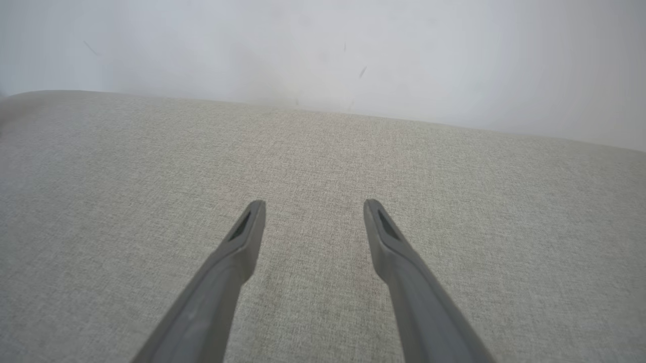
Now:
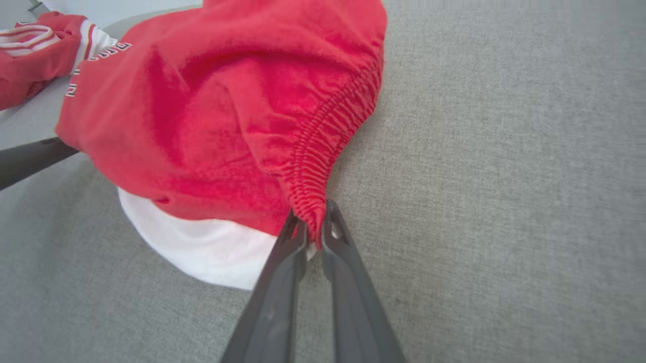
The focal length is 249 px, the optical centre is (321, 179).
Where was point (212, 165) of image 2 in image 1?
out of view
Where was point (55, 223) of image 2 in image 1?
out of view
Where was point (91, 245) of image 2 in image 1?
out of view
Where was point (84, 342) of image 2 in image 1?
out of view
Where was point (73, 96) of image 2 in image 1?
out of view
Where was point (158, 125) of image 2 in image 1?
out of view
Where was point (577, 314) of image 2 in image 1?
out of view
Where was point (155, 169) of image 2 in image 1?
out of view
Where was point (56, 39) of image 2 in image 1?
out of view
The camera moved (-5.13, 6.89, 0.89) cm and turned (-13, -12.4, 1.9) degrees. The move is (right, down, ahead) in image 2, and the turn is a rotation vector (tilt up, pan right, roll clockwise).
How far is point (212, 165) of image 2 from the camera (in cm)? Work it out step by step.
Same point in image 1: out of view, so can't triangulate
Depth ~ 10.8 cm
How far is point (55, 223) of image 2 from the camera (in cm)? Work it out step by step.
Same point in image 1: out of view, so can't triangulate
Depth ~ 16.4 cm
